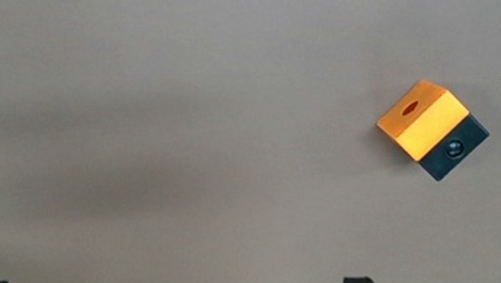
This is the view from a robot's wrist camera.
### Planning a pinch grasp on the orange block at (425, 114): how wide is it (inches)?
2.8in

